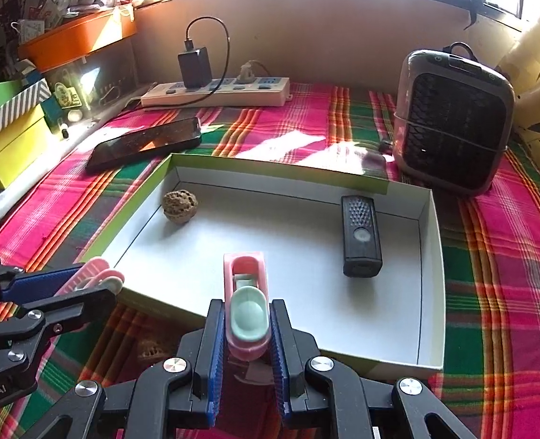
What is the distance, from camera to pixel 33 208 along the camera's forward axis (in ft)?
0.947

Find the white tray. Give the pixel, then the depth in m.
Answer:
(432, 278), 0.171 m

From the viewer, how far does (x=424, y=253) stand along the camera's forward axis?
0.652ft

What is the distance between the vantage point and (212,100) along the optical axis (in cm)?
42.8

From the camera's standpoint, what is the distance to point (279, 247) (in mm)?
221

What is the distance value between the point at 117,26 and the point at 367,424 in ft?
2.149

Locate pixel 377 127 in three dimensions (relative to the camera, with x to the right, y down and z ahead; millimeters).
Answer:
(147, -125, 364)

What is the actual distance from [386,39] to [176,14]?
413mm

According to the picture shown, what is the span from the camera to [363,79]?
47.6 centimetres

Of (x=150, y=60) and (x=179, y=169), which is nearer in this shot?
(x=179, y=169)

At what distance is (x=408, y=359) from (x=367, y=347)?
2.9cm

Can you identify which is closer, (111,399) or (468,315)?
(111,399)

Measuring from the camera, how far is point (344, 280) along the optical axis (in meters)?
0.197

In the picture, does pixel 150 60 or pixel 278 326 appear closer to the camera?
pixel 278 326

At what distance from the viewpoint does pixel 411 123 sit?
238 mm

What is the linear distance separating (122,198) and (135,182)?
27 millimetres

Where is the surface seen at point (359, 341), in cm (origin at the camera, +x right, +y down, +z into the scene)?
(5.7, 7.4, 16.5)

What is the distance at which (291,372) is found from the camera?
2.86 inches
